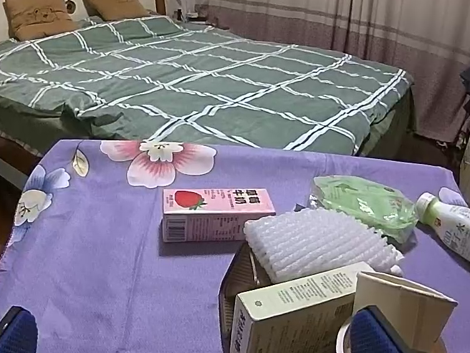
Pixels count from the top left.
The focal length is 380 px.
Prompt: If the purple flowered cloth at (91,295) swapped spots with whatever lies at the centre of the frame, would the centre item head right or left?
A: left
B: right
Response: A

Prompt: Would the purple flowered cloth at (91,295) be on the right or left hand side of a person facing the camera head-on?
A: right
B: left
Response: A

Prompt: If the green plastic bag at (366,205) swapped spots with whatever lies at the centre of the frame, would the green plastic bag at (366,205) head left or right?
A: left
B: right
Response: A

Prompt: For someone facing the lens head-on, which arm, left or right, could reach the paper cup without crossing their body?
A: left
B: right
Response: A

